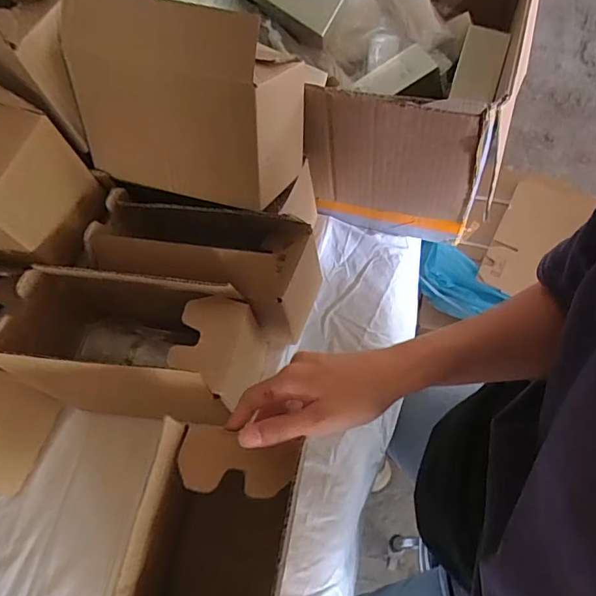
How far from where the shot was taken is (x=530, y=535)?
0.295 metres

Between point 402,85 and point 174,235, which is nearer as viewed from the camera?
point 174,235

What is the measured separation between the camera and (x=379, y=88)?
549 mm

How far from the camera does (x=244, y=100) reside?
39.4 cm

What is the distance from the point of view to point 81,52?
1.368ft

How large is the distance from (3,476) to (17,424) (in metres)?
0.048

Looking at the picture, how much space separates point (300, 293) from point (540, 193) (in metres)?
0.532

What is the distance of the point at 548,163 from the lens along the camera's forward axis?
1.477m

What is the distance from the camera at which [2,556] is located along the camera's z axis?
50.0 cm

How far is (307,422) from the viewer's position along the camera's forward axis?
0.344m

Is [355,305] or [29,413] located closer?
[29,413]

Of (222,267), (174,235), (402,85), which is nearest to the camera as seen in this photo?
(222,267)

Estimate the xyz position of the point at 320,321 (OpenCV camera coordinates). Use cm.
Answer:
(3.2, 2.7, 58.4)

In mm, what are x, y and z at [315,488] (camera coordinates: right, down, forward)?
(22, 189, 490)

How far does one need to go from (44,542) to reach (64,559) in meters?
0.027

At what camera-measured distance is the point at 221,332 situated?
0.446m

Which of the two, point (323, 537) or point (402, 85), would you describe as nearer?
point (323, 537)

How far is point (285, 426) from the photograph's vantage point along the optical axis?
351mm

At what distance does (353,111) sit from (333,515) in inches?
15.60

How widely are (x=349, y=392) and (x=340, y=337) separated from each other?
229 millimetres

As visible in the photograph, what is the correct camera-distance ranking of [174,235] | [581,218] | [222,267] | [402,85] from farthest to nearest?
[581,218]
[402,85]
[174,235]
[222,267]

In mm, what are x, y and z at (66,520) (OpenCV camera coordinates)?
(-211, 209, 503)

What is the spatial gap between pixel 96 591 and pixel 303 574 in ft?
0.597
